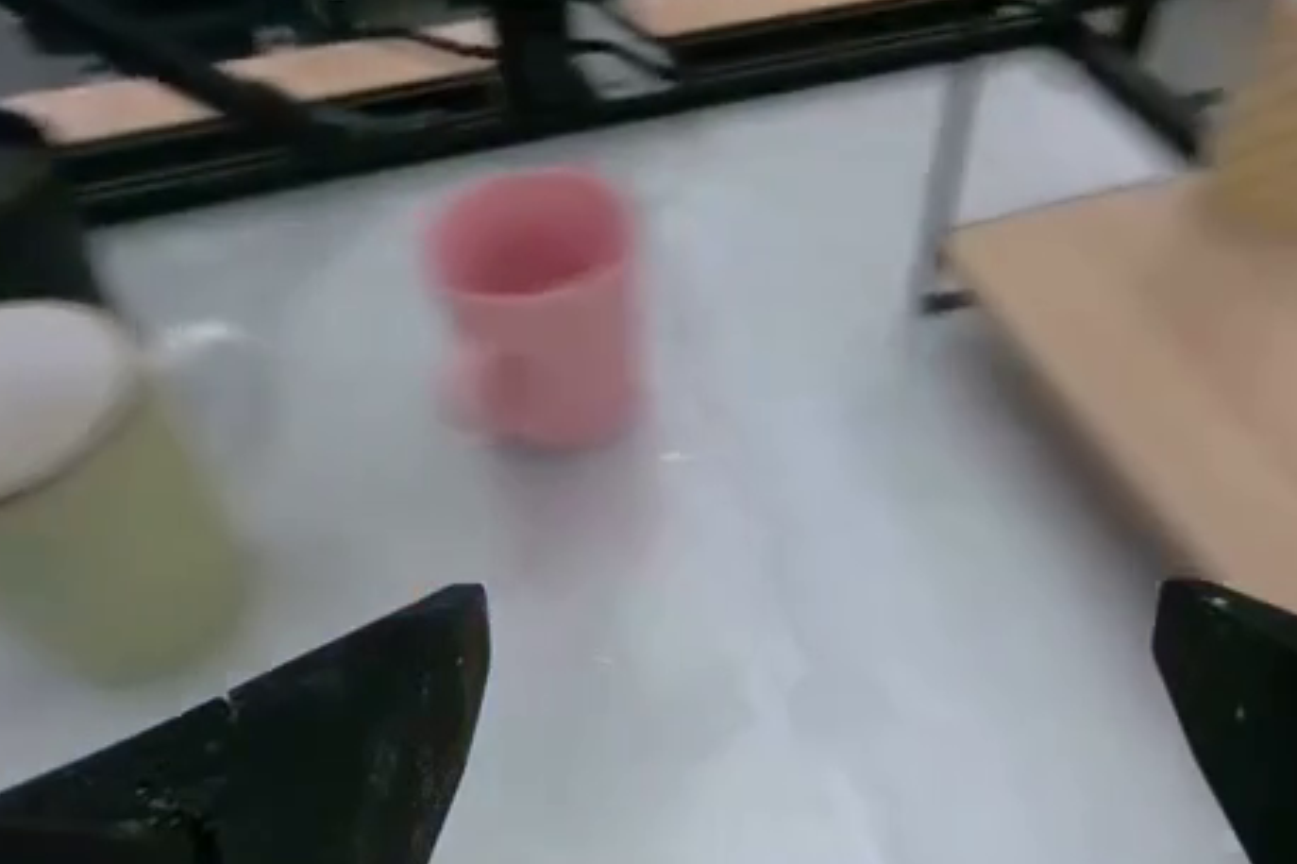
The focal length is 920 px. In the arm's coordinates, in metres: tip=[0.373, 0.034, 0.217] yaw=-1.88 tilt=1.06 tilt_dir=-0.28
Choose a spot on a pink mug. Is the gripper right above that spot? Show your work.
Pink mug: pixel (539, 304)
Going straight down, the gripper lands: below the image
Error right in the image ≈ -0.087 m
Error up in the image ≈ 0.207 m
Image right, in the arm's axes = (cos(yaw), sin(yaw)) = (cos(-1.88), sin(-1.88)) = (-0.304, -0.953)
Image up, in the arm's axes = (-sin(yaw), cos(yaw)) = (0.953, -0.304)
Move = error right × image right + error up × image up = -0.087 × (-0.304, -0.953) + 0.207 × (0.953, -0.304) = (0.224, 0.020) m
New position = tip + move = (0.373, 0.034) + (0.224, 0.020) = (0.597, 0.054) m
Distance to move = √(0.224² + 0.020²) = 0.225 m
Lined up (within 0.02 m)? 0.225 ≥ 0.02, so no
